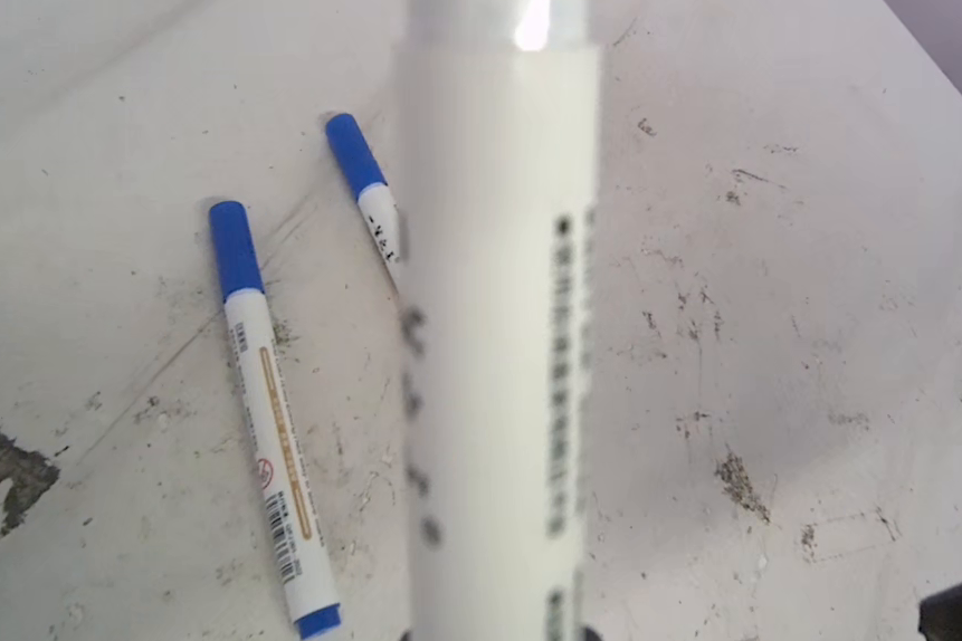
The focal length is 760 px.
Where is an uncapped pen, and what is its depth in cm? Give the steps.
Position in the image: (497, 284)
Opposite edges: (401, 255), (589, 261)
Size in the image = sqrt((589 - 401)^2 + (261 - 255)^2) = 188 px
Actual size: about 1.2 cm
Distance = focal length * actual size / size in the image = 760 * 1.2 / 188 = 4.9 cm
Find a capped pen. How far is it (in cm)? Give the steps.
Position in the image: (270, 418)
Opposite edges: (217, 203), (320, 634)
Size in the image = sqrt((320 - 217)^2 + (634 - 203)^2) = 443 px
Actual size: about 13.8 cm
Distance = focal length * actual size / size in the image = 760 * 13.8 / 443 = 23.7 cm
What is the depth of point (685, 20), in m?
0.447
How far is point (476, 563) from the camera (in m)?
0.052
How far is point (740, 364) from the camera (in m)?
0.332
